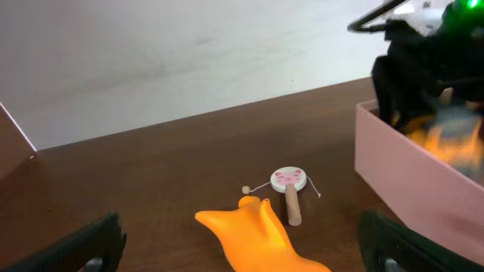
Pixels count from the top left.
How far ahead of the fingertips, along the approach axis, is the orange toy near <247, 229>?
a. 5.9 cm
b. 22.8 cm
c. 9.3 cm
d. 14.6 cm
c
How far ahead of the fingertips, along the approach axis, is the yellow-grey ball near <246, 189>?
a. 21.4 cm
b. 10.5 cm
a
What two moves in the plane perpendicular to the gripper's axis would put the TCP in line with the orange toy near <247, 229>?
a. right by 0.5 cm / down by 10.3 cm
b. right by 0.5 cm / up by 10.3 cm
a
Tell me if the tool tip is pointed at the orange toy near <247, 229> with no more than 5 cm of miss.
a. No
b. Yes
a
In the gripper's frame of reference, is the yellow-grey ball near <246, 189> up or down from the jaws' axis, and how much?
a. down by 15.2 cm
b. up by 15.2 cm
a
